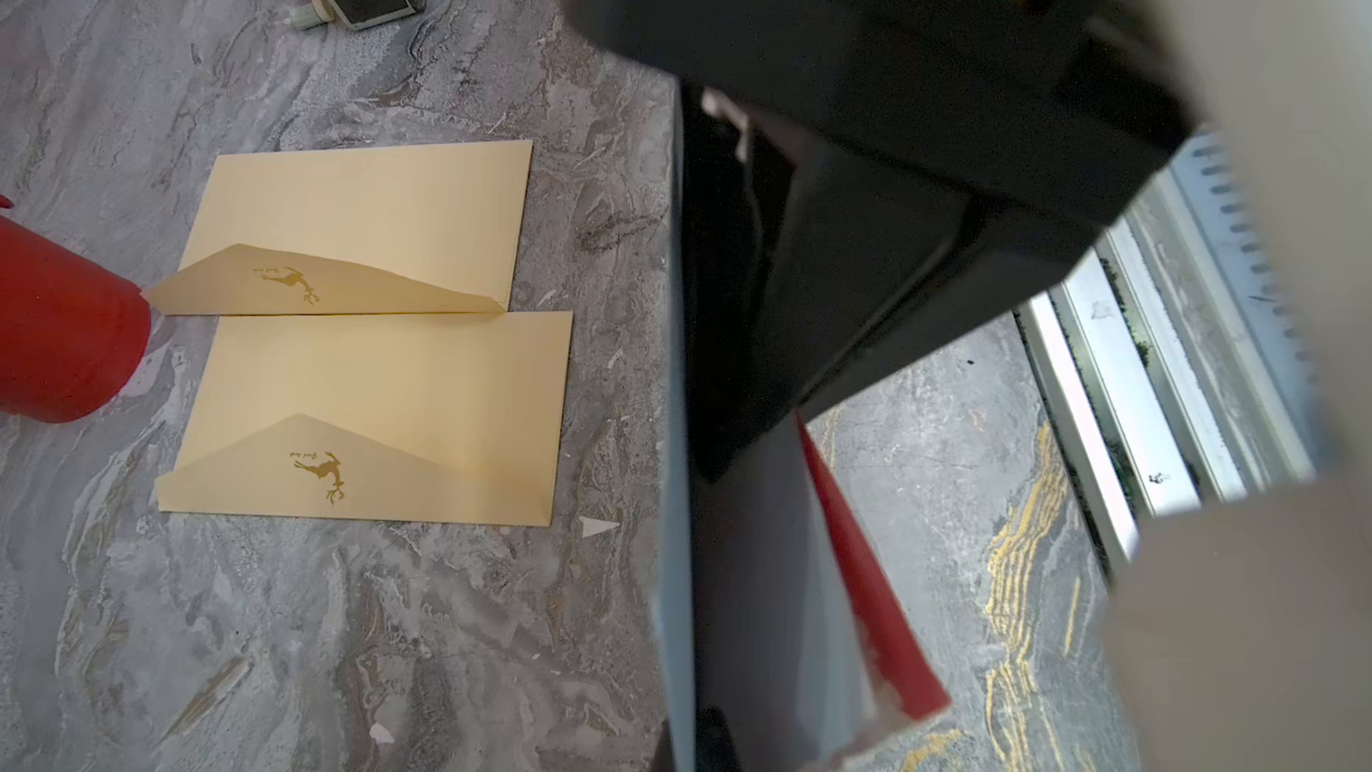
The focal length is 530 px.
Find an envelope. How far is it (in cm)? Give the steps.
Location: (387, 417)
Endpoints: (359, 518), (367, 315)
Size in the image = sqrt((367 - 359)^2 + (518 - 315)^2) = 203 px
Physical size ≈ 10.7 cm
Distance = focal length * physical size / size in the image = 530 * 10.7 / 203 = 27.9 cm
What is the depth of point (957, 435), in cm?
24.7
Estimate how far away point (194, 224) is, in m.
0.335
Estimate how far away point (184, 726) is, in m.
0.252
